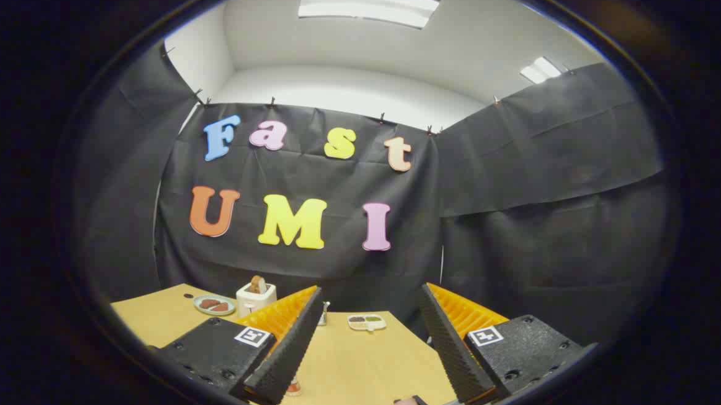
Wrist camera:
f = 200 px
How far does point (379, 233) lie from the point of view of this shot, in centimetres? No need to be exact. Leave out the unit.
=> 111
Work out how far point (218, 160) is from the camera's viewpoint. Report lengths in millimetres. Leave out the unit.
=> 1082
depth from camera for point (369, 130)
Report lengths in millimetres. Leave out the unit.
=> 1390
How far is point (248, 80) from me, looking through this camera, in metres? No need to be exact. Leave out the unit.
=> 1.77
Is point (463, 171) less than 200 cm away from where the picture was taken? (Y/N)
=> Y
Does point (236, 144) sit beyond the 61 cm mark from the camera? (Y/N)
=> Y
